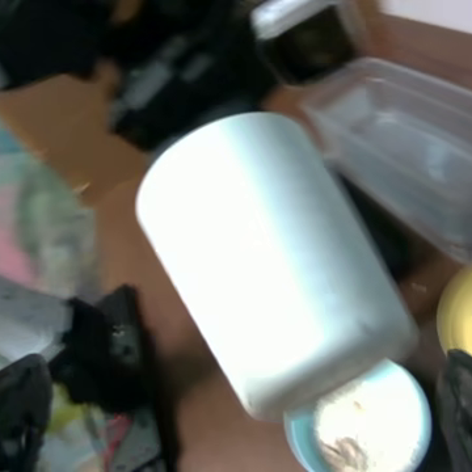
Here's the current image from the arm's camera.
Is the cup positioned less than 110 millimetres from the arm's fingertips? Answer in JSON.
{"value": true}
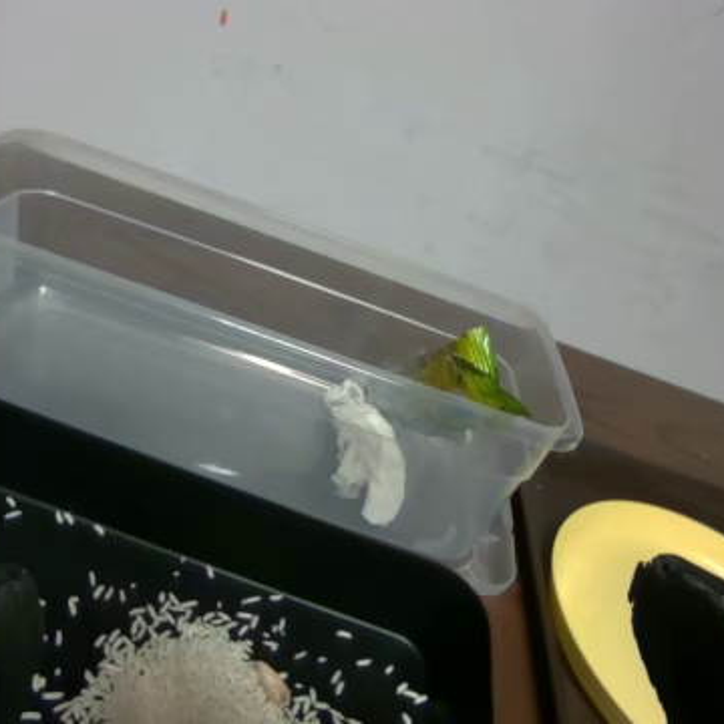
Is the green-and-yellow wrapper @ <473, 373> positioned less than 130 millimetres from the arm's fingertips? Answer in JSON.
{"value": false}
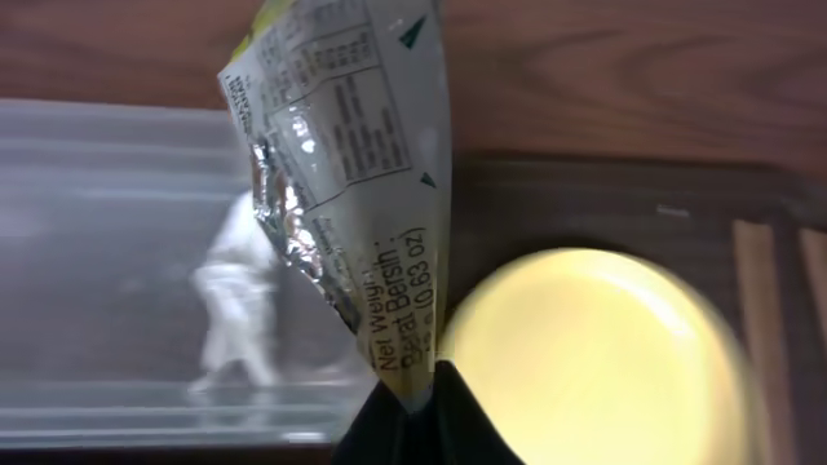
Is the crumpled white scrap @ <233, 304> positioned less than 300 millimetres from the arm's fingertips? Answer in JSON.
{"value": true}
